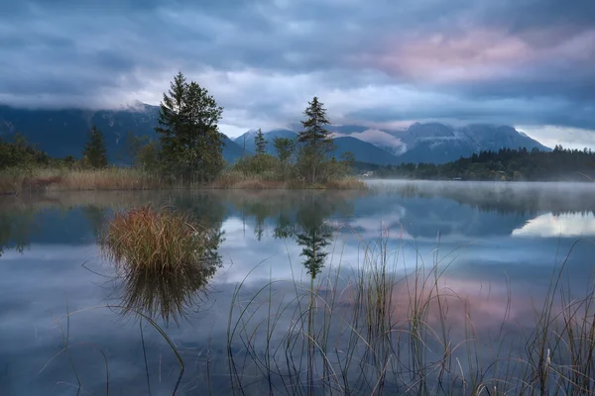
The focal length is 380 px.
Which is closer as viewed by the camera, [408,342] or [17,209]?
[408,342]

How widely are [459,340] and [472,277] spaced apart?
2432 millimetres

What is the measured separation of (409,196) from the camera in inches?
1063

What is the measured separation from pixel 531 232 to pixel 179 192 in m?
19.9

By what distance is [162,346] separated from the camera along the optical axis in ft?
10.9

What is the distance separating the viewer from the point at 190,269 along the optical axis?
5844 millimetres

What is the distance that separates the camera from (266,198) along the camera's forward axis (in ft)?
71.6

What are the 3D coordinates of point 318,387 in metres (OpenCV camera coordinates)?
(0.15, 1.34, 2.70)

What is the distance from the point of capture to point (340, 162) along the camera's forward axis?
3628cm

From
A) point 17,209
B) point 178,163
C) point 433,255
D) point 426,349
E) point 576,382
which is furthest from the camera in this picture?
point 178,163

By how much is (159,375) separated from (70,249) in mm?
6068

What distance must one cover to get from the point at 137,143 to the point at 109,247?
52725 mm

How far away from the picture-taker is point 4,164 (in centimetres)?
2433

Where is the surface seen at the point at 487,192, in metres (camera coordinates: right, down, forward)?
(16.68, -0.48, 33.72)

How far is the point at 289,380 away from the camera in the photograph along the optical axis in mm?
2787

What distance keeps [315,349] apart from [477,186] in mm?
52693

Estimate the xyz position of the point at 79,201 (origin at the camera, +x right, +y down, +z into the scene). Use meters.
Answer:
(-10.12, 0.16, 17.84)

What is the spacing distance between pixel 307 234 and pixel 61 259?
5.33 metres

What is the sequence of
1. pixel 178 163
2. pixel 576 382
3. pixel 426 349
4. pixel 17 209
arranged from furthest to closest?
pixel 178 163, pixel 17 209, pixel 426 349, pixel 576 382

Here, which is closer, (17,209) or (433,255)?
(433,255)

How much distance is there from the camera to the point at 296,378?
9.24 feet

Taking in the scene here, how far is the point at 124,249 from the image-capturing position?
6492 mm

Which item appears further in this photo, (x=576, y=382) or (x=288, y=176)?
(x=288, y=176)
